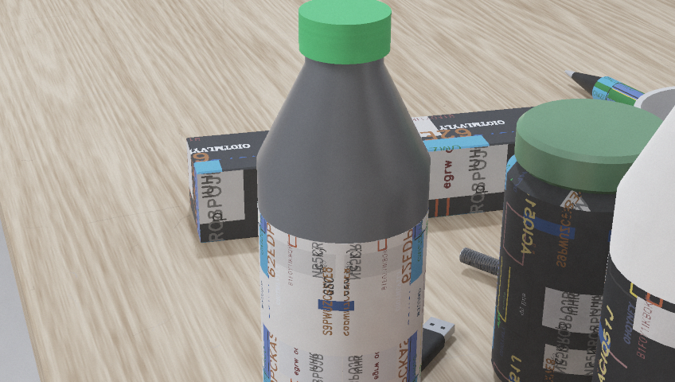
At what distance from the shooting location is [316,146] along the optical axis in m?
0.367

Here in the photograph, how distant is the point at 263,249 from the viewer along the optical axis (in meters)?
0.395

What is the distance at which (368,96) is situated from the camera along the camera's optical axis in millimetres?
367

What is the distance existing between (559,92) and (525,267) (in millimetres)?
356

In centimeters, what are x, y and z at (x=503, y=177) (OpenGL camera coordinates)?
(8.8, 0.7, -60.7)

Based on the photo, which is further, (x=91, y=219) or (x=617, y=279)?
(x=91, y=219)

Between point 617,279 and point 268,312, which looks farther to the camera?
point 268,312

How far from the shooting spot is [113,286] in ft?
1.786

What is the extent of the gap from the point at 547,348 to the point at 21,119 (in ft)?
1.347

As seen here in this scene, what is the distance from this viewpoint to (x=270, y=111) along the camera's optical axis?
2.421 ft

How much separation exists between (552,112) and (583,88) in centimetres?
33.0

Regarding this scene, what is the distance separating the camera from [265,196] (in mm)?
383

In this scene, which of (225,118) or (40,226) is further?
(225,118)

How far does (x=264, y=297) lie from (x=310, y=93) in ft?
0.259

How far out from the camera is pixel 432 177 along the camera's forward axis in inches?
23.47

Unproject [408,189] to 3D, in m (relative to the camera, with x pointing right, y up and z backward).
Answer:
(0.023, 0.001, -0.374)

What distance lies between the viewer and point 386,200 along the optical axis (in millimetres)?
370

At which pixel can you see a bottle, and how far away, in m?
(343, 210), 0.367 m
